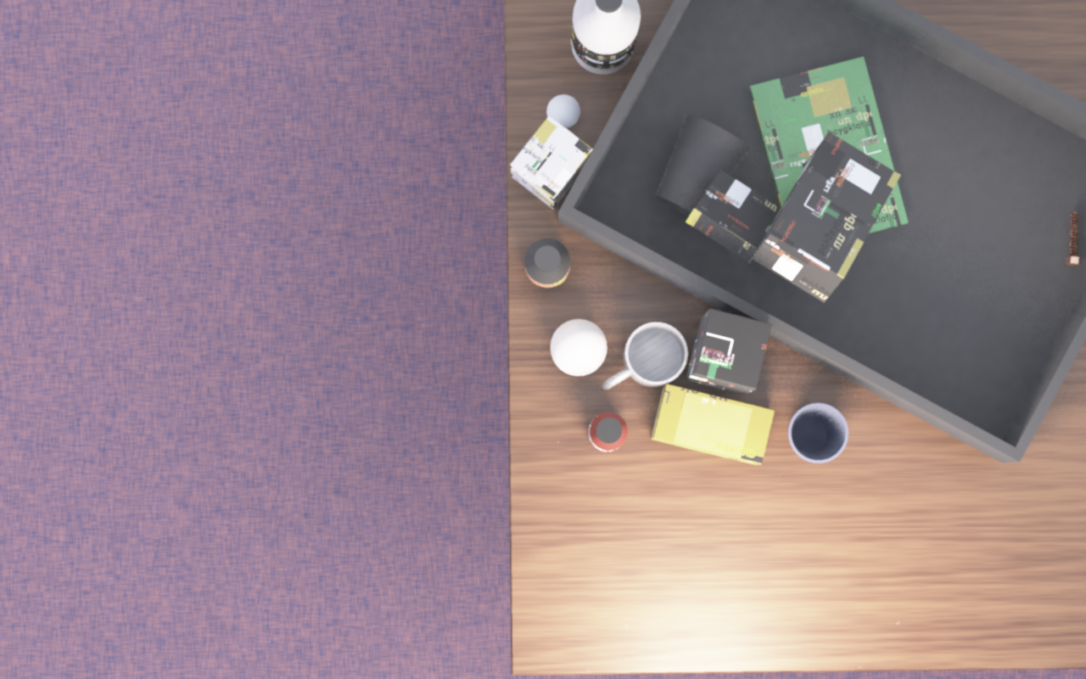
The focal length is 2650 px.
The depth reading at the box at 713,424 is 3.07 m.
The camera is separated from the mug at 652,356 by 3.15 m.
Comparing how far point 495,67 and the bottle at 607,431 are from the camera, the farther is point 495,67.
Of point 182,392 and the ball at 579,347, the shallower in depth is the ball at 579,347.
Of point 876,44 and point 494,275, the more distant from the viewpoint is point 494,275.
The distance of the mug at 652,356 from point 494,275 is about 0.82 m.
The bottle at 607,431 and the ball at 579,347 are 0.11 m apart.
